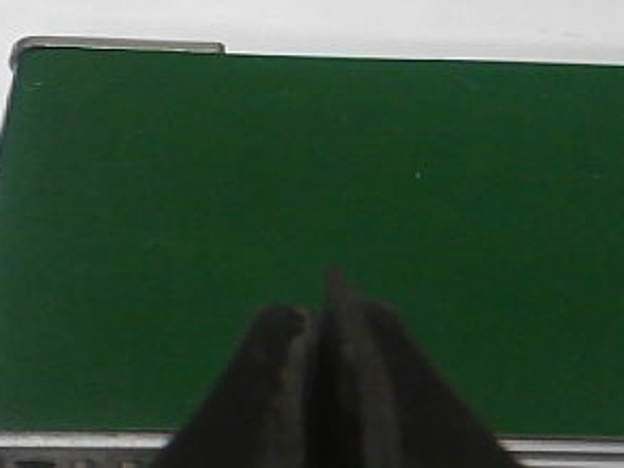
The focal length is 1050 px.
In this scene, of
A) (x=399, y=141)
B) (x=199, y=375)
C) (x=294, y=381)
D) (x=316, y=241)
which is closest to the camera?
(x=294, y=381)

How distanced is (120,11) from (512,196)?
0.736 ft

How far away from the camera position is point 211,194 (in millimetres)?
362

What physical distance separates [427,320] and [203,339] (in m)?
0.071

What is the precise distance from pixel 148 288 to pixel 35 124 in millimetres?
79

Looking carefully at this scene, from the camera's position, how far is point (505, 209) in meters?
0.365

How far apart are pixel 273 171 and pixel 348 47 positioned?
14.3 centimetres

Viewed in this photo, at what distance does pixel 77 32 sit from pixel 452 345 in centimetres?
24.9

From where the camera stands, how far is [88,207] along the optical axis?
1.167 feet

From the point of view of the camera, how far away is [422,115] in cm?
38.5

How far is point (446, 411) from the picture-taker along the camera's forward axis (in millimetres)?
88

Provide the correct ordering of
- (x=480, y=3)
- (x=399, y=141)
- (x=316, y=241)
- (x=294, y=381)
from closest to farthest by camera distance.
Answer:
(x=294, y=381), (x=316, y=241), (x=399, y=141), (x=480, y=3)

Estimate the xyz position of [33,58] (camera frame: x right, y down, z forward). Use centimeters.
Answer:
(-10.4, -6.5, 38.7)

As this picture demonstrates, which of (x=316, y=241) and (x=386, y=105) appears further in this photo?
(x=386, y=105)

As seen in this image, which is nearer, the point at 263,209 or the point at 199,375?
the point at 199,375

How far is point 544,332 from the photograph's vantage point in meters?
0.341

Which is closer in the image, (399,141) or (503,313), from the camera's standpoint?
(503,313)

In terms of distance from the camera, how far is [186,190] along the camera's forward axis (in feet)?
1.187

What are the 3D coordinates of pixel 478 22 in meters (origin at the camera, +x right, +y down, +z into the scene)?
(0.081, -0.103, 0.506)

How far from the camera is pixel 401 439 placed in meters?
0.083

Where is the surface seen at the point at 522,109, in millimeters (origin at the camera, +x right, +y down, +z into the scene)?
(79, -46, 389)

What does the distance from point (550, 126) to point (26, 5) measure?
257mm

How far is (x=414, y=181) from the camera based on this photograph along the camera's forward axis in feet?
1.211
